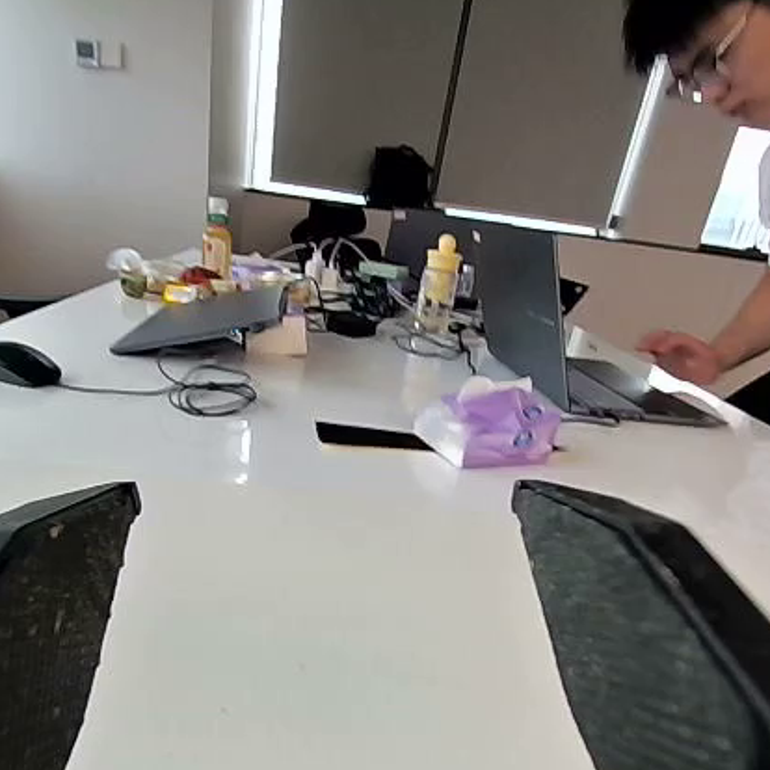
To bring the purple tissue pack at column 493, row 428 to the mouse at column 12, row 365, is the motion to the right or to the left in the image?
left
Hey, quick question: would the purple tissue pack at column 493, row 428 be narrow enough for the gripper if the fingers open to 3 inches?
no
